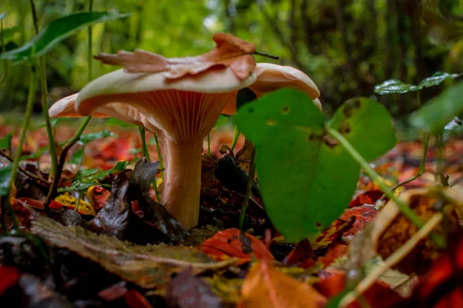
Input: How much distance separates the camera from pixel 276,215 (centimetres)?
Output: 21.3 cm
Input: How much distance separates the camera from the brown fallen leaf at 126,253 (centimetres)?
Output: 22.5 cm
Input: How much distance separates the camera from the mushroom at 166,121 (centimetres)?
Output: 25.9 cm
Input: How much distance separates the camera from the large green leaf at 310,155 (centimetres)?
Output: 21.3 cm
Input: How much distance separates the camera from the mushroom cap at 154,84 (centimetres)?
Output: 21.7 cm
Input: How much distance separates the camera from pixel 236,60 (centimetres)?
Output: 23.1 cm
